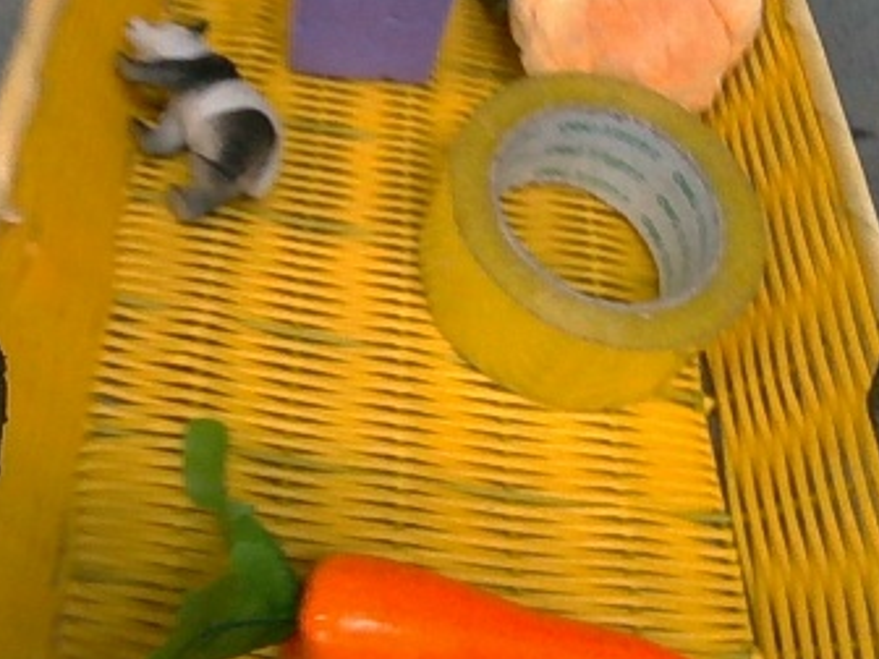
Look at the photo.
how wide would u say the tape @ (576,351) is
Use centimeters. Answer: approximately 10.3 cm
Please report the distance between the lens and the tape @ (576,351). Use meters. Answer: approximately 0.324 m
